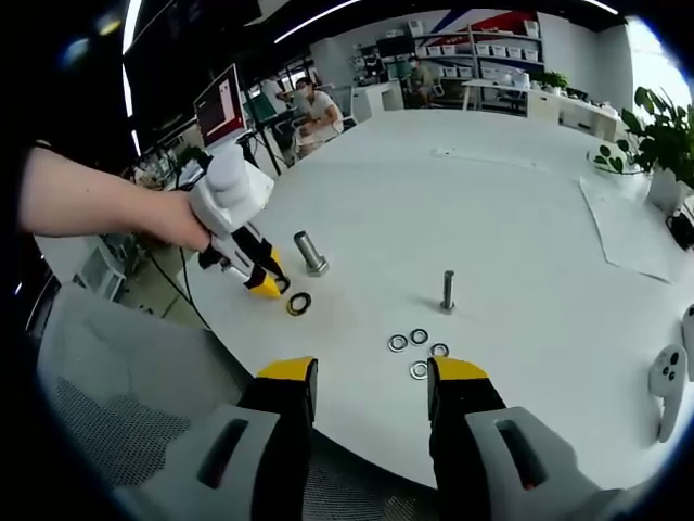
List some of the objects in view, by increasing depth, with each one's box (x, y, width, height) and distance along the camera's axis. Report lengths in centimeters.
- small metal washer: [429, 343, 21, 14], 20.7 cm
- small metal washer: [388, 334, 20, 19], 22.5 cm
- metal bolt: [440, 270, 14, 44], 22.7 cm
- metal bolt: [294, 230, 35, 47], 31.2 cm

